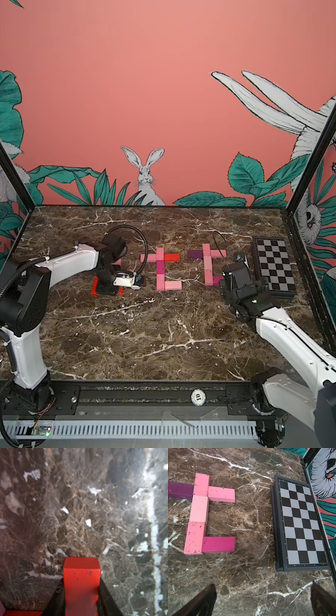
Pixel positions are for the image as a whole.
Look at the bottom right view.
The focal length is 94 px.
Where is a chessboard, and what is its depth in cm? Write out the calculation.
Pixel: (301, 523)
Edge pixels: (297, 481), (303, 570)
Size in the image = √((303 - 297)² + (570 - 481)²) = 89 px
Actual size ≈ 24.7 cm
Depth = focal length · actual size / size in the image = 94 · 24.7 / 89 = 26.1 cm
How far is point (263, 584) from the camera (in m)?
0.210
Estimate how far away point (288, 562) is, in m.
0.205
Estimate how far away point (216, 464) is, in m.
0.268
